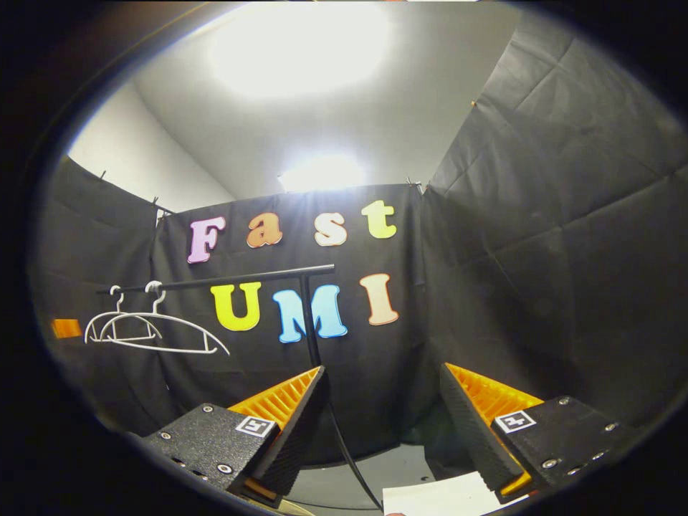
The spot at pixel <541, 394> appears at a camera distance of 29.4 cm.
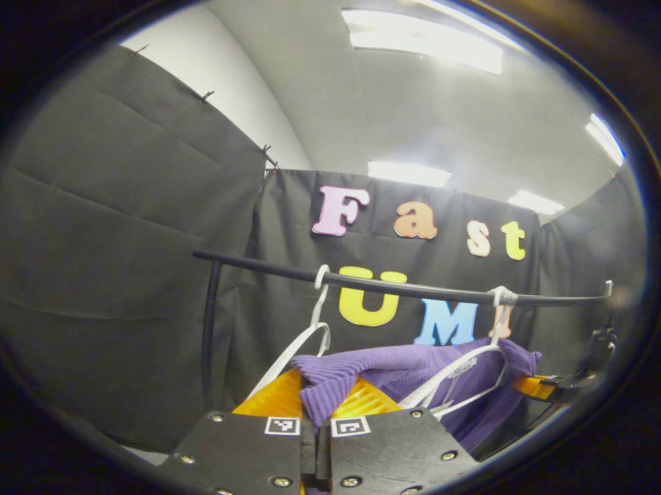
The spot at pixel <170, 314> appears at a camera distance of 64.8 cm.
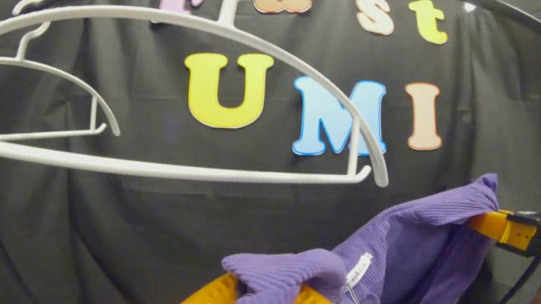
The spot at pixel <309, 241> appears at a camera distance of 88.5 cm.
